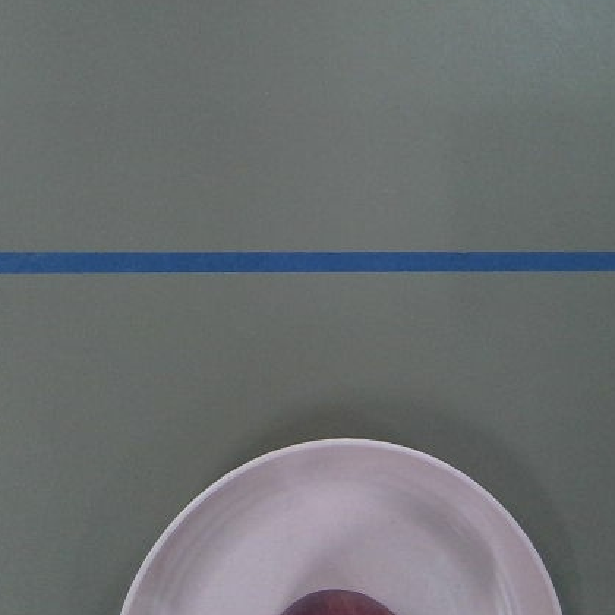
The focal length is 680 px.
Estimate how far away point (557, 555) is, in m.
0.335
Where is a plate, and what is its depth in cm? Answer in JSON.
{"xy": [374, 517], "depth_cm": 32.3}
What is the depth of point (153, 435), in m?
0.324
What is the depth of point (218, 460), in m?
0.325
